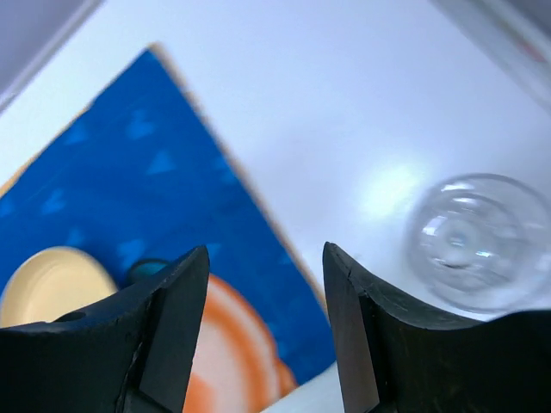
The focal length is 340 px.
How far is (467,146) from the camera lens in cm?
29.0

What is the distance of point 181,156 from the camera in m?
0.375

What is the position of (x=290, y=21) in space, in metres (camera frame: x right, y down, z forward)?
(0.014, -0.197, 0.356)

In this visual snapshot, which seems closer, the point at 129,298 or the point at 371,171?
the point at 129,298

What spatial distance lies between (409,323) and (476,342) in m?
0.023

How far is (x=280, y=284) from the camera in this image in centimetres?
32.5

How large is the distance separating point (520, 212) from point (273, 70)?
263mm

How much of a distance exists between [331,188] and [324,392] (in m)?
0.185

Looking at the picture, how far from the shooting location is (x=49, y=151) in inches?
17.40

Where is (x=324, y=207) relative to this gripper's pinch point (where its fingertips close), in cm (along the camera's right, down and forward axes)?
(5.0, -2.0, 17.3)

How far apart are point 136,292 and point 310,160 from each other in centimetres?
25.7

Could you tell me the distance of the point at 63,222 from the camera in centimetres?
41.9

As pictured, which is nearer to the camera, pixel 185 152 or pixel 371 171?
pixel 371 171

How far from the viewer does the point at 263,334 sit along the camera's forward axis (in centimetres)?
32.5

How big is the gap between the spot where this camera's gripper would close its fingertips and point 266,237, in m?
0.186

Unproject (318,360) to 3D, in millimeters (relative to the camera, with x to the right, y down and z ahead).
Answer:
(37, 138, 307)

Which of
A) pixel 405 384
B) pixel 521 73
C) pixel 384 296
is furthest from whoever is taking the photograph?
pixel 521 73

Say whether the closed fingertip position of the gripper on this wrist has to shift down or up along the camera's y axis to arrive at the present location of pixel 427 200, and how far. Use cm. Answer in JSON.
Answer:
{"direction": "up", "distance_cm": 2.6}

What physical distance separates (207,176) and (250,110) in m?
0.084

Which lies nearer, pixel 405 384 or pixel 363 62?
pixel 405 384

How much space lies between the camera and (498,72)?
0.952ft

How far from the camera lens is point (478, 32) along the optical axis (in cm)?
30.2

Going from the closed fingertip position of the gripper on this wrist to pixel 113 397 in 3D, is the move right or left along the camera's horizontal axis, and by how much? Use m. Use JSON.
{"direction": "left", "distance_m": 0.028}

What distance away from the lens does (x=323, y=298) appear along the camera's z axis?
312 mm

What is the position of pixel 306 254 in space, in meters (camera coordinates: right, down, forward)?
(0.027, 0.043, 0.323)

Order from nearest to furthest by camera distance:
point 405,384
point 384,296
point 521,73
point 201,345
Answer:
point 405,384 → point 384,296 → point 521,73 → point 201,345

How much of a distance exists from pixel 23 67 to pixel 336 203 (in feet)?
1.620
